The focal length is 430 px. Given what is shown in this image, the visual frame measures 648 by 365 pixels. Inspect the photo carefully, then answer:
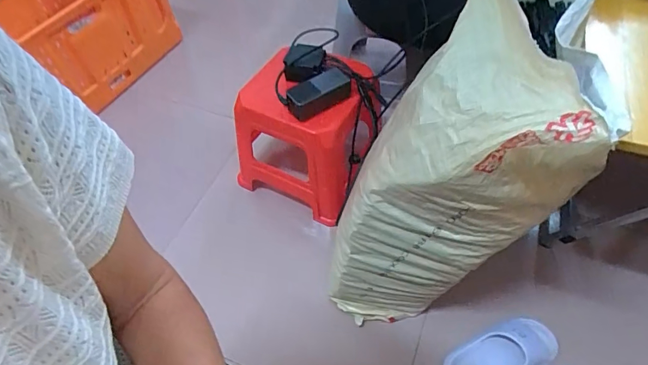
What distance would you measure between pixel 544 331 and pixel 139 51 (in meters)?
1.17

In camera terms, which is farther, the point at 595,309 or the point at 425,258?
the point at 595,309

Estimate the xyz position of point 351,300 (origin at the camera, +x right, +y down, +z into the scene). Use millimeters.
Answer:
(56, 242, 871)

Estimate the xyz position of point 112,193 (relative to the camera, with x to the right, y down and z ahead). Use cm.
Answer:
(-13.5, 0.7, 27.3)

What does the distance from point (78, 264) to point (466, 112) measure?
16.04 inches

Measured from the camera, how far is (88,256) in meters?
0.26

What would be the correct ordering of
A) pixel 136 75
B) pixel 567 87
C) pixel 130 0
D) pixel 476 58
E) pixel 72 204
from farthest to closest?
pixel 136 75 → pixel 130 0 → pixel 476 58 → pixel 567 87 → pixel 72 204

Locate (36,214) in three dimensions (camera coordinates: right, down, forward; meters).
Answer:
(-0.141, 0.016, 0.210)

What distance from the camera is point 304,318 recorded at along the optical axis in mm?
1057

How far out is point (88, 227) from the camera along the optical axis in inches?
9.95

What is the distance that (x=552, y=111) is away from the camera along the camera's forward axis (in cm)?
40.8

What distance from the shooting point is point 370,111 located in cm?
94.6

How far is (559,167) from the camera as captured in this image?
0.52 meters

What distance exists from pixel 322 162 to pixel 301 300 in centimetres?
38.9

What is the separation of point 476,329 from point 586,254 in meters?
0.37

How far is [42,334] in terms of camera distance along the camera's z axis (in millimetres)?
229

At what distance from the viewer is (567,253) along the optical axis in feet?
3.25

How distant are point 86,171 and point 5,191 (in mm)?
53

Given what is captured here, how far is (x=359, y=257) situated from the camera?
747 mm

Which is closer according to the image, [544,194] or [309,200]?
[544,194]

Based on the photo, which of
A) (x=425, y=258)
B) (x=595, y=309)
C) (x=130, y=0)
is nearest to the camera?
(x=425, y=258)

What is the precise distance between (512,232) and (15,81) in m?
0.57
